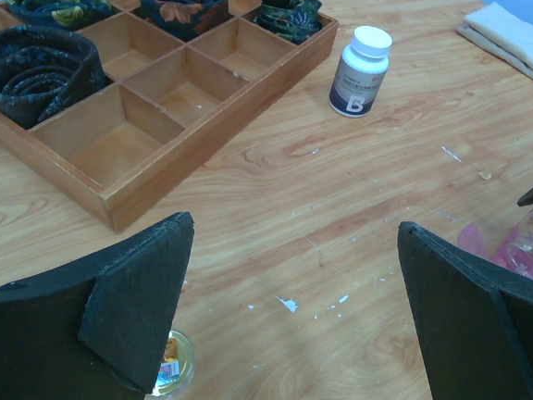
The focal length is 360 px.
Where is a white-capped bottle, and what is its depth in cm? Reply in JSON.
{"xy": [363, 66], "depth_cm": 35.9}
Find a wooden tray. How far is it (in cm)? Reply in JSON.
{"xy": [178, 98], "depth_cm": 37.5}
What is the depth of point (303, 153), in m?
0.363
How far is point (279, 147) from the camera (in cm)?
36.2
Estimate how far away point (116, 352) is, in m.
0.088
